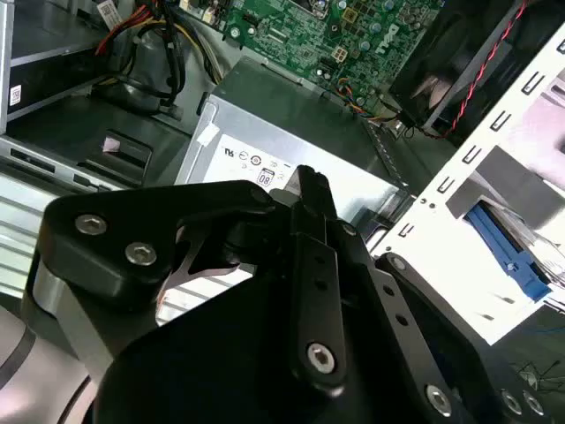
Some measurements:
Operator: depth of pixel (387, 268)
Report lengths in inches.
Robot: 4.6 inches.
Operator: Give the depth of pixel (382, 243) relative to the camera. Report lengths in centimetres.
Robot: 23.0 centimetres.
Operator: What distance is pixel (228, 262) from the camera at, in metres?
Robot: 0.110 metres.
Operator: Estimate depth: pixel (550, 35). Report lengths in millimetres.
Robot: 165 millimetres.
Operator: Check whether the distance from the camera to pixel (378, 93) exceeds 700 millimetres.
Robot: No.
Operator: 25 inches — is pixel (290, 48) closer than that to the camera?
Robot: Yes.
